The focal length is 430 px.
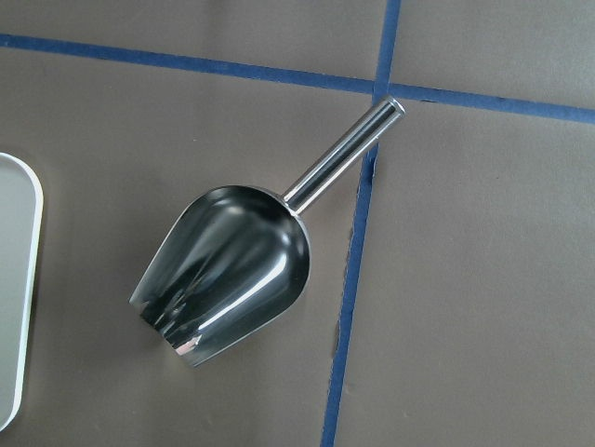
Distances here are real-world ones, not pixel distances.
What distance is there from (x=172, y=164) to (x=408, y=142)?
0.593ft

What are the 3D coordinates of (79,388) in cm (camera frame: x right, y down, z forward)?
(-17.5, 13.3, 34.3)

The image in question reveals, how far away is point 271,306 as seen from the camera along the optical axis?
30.6 cm

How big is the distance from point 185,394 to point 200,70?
0.253 meters

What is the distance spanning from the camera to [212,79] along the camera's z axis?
1.072 feet

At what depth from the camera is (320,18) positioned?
322 millimetres

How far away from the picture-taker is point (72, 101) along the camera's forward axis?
33.1 cm

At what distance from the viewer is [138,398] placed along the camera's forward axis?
342 mm

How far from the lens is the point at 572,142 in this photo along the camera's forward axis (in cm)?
32.0

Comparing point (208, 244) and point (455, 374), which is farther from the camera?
point (455, 374)

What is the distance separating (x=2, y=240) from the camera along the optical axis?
13.14 inches

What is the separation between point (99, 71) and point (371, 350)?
0.984ft

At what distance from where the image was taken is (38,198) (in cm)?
32.9

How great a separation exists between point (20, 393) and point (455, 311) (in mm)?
348

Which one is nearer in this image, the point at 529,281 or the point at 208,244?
the point at 208,244

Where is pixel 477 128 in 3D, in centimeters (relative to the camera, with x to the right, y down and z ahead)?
(13.4, -7.0, 32.2)

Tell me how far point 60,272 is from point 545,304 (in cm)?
37.6

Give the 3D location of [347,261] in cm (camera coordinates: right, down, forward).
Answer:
(3.7, 3.0, 33.0)

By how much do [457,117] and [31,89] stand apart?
1.074 ft

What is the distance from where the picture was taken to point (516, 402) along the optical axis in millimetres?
332
